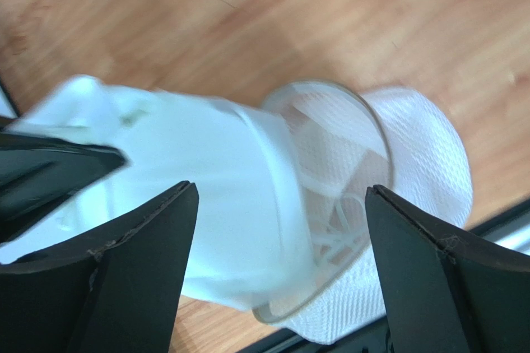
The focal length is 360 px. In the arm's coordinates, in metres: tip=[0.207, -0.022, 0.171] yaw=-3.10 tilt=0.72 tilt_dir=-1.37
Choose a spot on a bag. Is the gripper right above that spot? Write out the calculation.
Bag: at (399, 167)
Spot straight below the gripper: (308, 138)
Error right in the image ≈ 0.074 m
Error up in the image ≈ -0.024 m
Image right, in the arm's axes = (cos(yaw), sin(yaw)) = (cos(-3.10), sin(-3.10)) = (-0.999, -0.042)
Image up, in the arm's axes = (-sin(yaw), cos(yaw)) = (0.042, -0.999)
Move = error right × image right + error up × image up = 0.074 × (-0.999, -0.042) + (-0.024) × (0.042, -0.999) = (-0.075, 0.021) m
Goal = tip + move = (0.207, -0.022) + (-0.075, 0.021) = (0.132, -0.001) m
Length of the move = √((-0.075)² + 0.021²) = 0.078 m
Lined up (within 0.02 m)? 0.078 ≥ 0.02, so no
